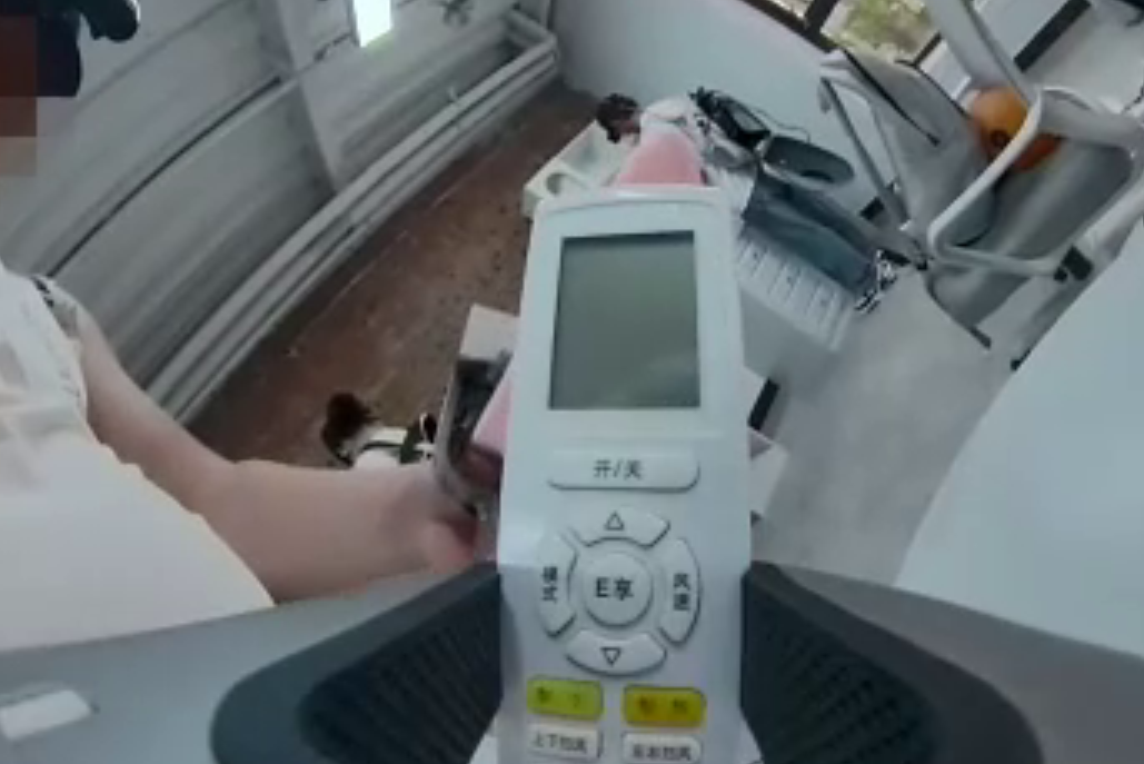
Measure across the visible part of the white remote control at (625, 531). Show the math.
Physical size ~ 4.9 cm
Edges: (501, 529), (748, 533)
Apparent size = sqrt((748 - 501)**2 + (533 - 529)**2) = 247 px
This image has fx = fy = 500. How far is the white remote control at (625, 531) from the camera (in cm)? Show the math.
Distance from the camera = focal length * physical size / apparent size = 500 * 4.9 / 247 = 9.9 cm
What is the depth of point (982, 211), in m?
0.775
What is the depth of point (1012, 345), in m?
1.179
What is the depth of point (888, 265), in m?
2.274
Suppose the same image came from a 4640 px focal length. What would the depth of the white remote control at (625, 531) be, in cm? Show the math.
Distance from the camera = focal length * physical size / apparent size = 4640 * 4.9 / 247 = 92.0 cm
